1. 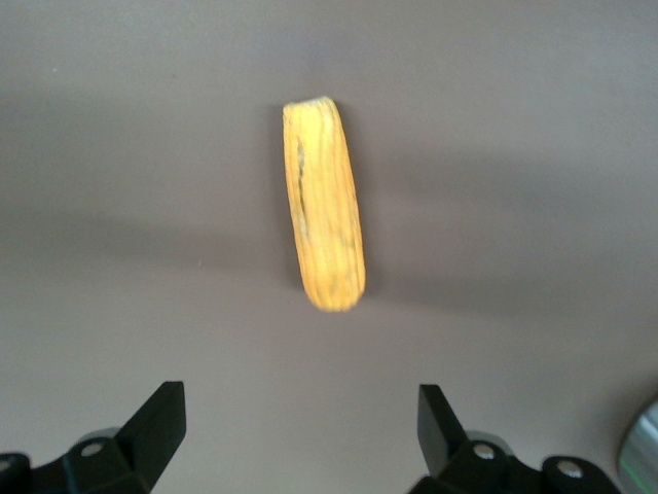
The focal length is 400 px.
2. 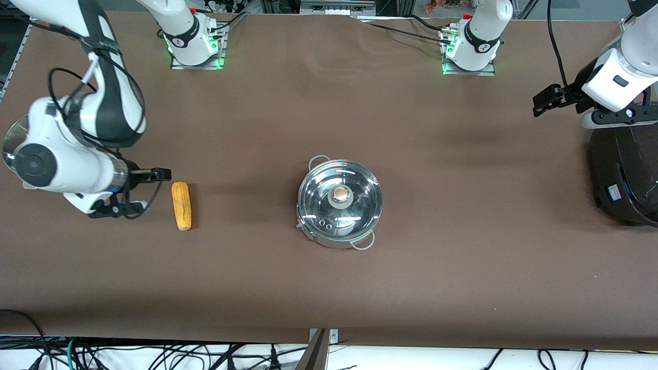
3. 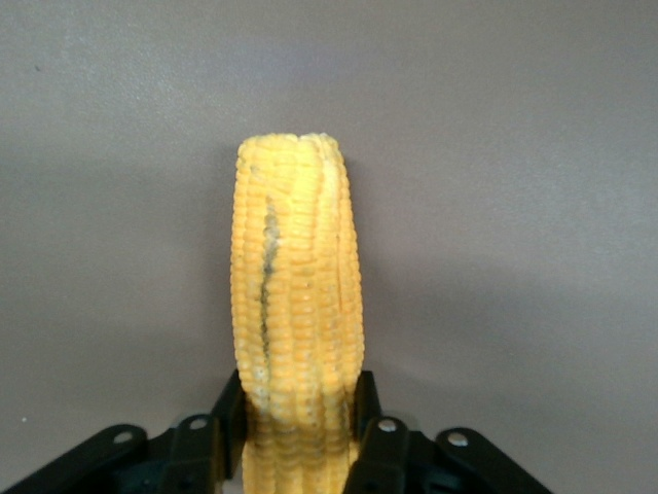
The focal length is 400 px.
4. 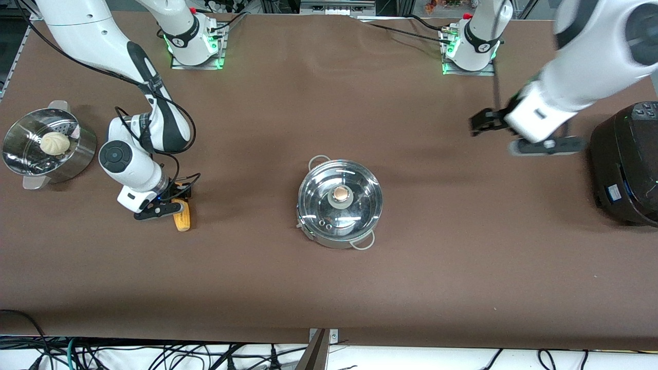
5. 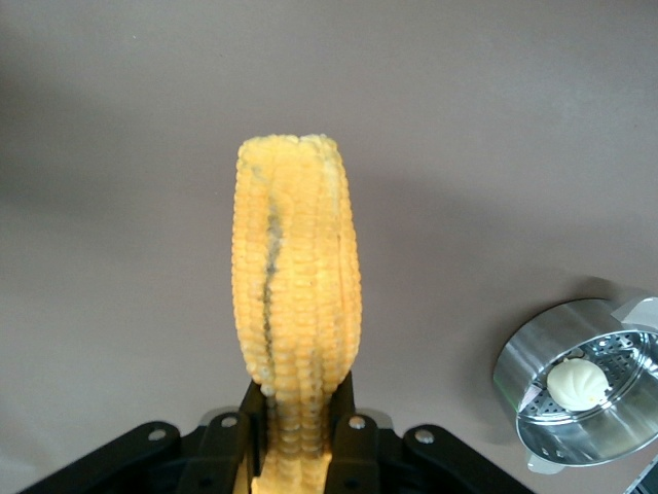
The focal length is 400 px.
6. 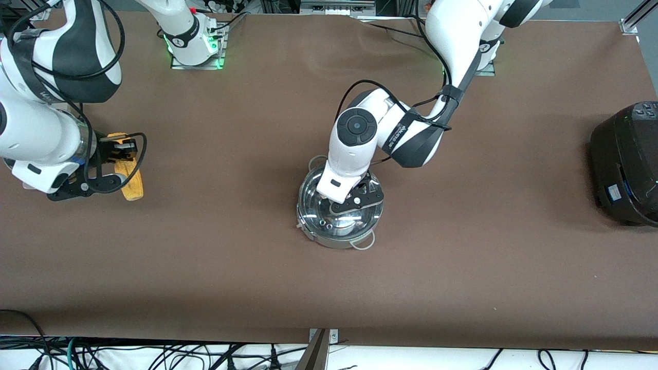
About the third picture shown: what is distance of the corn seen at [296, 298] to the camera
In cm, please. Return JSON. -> {"answer_cm": 12.8}
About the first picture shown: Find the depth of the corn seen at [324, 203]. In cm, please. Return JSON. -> {"answer_cm": 27.3}
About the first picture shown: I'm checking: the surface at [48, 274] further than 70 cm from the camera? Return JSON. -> {"answer": false}
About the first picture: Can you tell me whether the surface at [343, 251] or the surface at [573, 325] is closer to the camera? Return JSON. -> {"answer": "surface at [343, 251]"}
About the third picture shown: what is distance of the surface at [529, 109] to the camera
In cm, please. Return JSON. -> {"answer_cm": 16.6}
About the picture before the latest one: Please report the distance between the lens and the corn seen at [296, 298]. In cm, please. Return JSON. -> {"answer_cm": 12.6}
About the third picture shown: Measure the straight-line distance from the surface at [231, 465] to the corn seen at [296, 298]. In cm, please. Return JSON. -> {"answer_cm": 5.7}
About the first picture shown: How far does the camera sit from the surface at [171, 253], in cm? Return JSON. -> {"answer_cm": 33.6}
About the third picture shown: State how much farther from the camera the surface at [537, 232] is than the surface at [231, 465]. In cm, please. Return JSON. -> {"answer_cm": 4.7}
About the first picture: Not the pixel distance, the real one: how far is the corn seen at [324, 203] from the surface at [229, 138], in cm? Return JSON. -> {"answer_cm": 9.2}
